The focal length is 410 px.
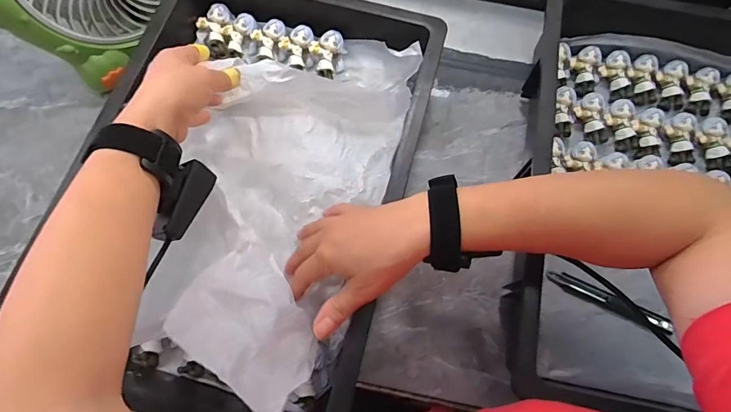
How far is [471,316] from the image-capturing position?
0.437 meters

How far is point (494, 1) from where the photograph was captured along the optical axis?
1.921ft

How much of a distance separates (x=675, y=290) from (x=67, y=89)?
25.84 inches

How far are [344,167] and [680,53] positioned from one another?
0.420 meters

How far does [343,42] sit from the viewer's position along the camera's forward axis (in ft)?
1.620

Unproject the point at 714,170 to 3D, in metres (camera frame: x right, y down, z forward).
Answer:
(0.386, -0.039, 0.454)

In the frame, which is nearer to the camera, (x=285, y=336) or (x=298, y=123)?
(x=285, y=336)

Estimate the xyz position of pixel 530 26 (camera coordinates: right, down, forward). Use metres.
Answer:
(0.220, -0.240, 0.550)

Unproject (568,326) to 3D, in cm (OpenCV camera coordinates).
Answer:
(21.1, 12.6, 42.8)

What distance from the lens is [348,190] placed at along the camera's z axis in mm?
433

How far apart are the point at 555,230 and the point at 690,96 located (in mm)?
356

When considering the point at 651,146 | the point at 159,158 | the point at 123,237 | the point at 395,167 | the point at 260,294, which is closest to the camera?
the point at 123,237

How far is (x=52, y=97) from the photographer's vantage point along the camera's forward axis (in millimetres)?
510

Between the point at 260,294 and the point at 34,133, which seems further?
the point at 34,133

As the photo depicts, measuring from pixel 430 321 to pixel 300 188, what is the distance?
19.6cm

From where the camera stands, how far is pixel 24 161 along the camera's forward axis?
0.478m

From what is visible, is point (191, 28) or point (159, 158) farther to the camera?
point (191, 28)

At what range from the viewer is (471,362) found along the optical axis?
0.424 meters

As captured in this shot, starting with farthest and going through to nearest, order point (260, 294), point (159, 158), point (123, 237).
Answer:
point (260, 294) → point (159, 158) → point (123, 237)

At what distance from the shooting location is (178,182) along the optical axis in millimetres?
328

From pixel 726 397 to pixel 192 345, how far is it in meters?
0.342

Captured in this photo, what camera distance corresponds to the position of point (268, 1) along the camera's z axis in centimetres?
48.1

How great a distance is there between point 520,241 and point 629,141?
0.945ft
